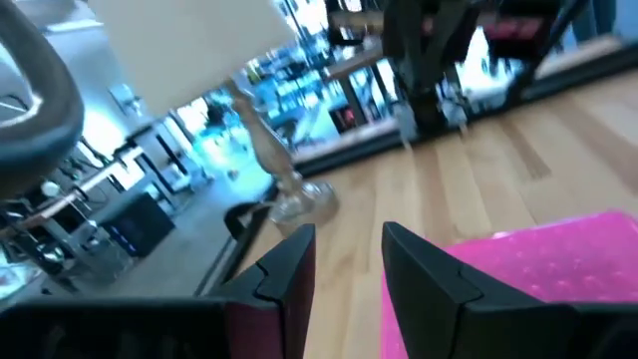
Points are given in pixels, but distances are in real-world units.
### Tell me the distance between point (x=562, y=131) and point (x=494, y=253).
Roughly 313 mm.

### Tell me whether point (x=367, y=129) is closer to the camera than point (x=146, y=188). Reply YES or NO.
YES

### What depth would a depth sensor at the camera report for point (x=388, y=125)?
About 737 mm from the camera.

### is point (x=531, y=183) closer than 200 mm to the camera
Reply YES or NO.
NO

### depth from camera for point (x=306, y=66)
I'd estimate 3482 mm.

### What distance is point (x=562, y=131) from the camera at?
About 465 mm.

